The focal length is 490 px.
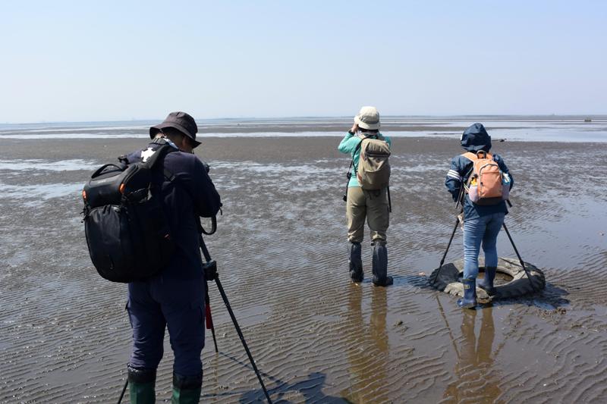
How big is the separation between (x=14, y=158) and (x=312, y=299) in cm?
2673

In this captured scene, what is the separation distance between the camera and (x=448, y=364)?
4.70 m

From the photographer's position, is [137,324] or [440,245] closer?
[137,324]

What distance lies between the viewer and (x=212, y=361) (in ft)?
15.8

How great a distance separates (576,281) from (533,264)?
87cm

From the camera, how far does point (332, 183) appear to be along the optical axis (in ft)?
54.4

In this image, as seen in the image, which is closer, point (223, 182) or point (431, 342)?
point (431, 342)

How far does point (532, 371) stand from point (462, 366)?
61cm

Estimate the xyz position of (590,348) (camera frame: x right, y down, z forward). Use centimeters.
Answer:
(289, 147, 495)

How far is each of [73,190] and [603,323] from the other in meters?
14.6

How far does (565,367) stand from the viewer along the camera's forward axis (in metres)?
4.57

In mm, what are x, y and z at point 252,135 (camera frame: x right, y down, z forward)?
(-5052, -6587, 48500)

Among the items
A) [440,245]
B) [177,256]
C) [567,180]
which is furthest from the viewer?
[567,180]

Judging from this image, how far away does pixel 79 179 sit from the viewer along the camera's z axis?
712 inches

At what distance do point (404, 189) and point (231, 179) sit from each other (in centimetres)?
629

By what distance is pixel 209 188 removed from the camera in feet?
10.6

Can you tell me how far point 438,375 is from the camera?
4500mm

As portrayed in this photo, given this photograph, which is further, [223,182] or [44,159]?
[44,159]

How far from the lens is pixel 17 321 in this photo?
5.89m

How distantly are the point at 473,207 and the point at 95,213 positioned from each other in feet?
14.2

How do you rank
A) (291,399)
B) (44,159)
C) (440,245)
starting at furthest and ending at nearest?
(44,159) → (440,245) → (291,399)

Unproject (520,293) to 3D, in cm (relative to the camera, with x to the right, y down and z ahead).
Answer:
(278, 117, 629)

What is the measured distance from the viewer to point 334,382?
14.5ft
